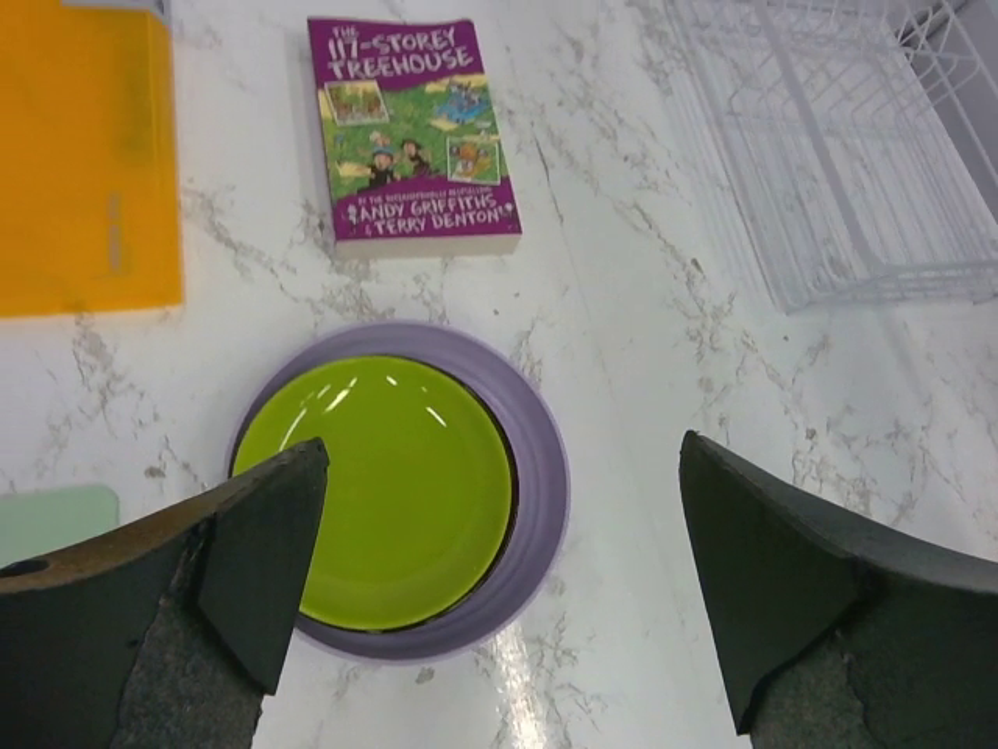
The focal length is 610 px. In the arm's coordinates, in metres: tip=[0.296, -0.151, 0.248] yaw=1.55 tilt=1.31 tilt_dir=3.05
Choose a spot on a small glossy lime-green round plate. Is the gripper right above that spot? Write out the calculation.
Small glossy lime-green round plate: at (417, 511)
Where the gripper would land: (399, 564)
Gap right in the image: about 0.008 m
Gap up in the image: about 0.030 m
Image right, in the arm's axes = (cos(yaw), sin(yaw)) = (cos(1.55), sin(1.55)) = (0.021, 1.000)
Image up, in the arm's axes = (-sin(yaw), cos(yaw)) = (-1.000, 0.021)
Move = gap right * image right + gap up * image up = 0.008 * (0.021, 1.000) + 0.030 * (-1.000, 0.021) = (-0.030, 0.009) m
New position = tip + move = (0.296, -0.151) + (-0.030, 0.009) = (0.266, -0.142) m
Distance to move = sqrt((-0.030)^2 + 0.009^2) = 0.031 m
Lined up (within 0.02 m)? 0.031 >= 0.02, so no
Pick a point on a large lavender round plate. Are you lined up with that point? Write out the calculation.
Large lavender round plate: at (501, 596)
Where the gripper would land: (399, 564)
Gap right in the image: about 0.060 m
Gap up in the image: about -0.016 m
Image right, in the arm's axes = (cos(yaw), sin(yaw)) = (cos(1.55), sin(1.55)) = (0.021, 1.000)
Image up, in the arm's axes = (-sin(yaw), cos(yaw)) = (-1.000, 0.021)
Move = gap right * image right + gap up * image up = 0.060 * (0.021, 1.000) + (-0.016) * (-1.000, 0.021) = (0.017, 0.060) m
New position = tip + move = (0.296, -0.151) + (0.017, 0.060) = (0.313, -0.091) m
Distance to move = sqrt(0.017^2 + 0.060^2) = 0.062 m
Lined up (within 0.02 m)? 0.062 >= 0.02, so no
